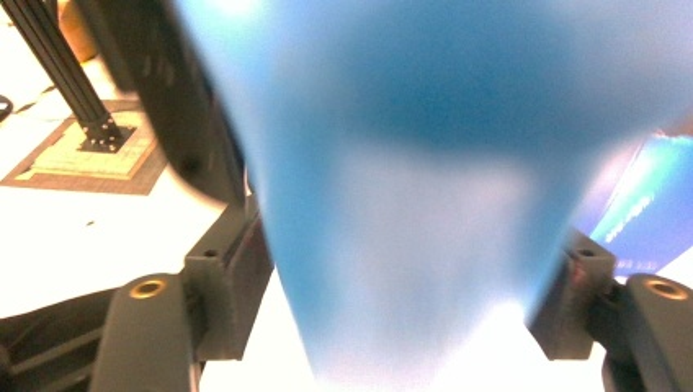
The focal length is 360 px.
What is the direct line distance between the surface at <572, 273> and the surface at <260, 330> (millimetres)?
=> 272
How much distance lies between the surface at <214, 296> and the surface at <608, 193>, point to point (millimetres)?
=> 281
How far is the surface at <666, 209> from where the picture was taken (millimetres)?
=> 257
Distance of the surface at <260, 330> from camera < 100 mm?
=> no
